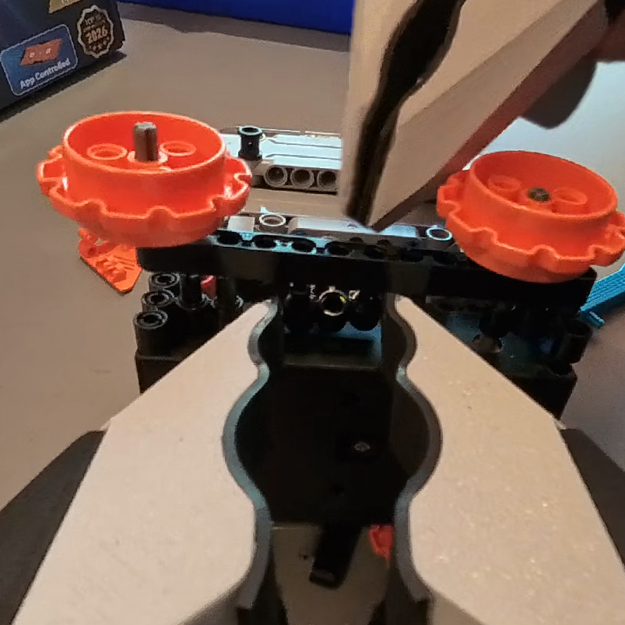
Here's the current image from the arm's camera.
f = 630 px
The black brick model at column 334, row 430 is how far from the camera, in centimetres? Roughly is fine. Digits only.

16

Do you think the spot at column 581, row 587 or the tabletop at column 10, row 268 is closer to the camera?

spot at column 581, row 587

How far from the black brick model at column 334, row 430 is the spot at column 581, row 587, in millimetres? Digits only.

93

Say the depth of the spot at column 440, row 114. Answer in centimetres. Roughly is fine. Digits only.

14

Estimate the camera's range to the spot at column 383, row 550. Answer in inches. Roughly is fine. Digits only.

8

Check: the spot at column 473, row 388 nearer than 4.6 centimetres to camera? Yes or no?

No.

